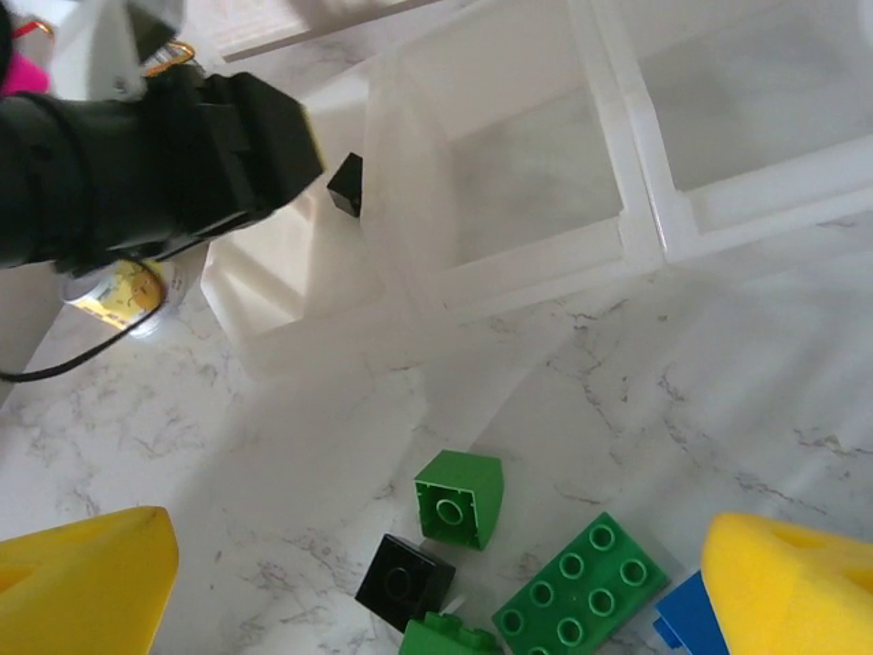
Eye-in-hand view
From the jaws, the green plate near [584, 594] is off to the right as seen in the photo.
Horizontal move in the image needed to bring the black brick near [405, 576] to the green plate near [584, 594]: right.
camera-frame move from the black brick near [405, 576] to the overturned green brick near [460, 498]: 2.4 cm to the right, 3.3 cm up and 0.3 cm forward
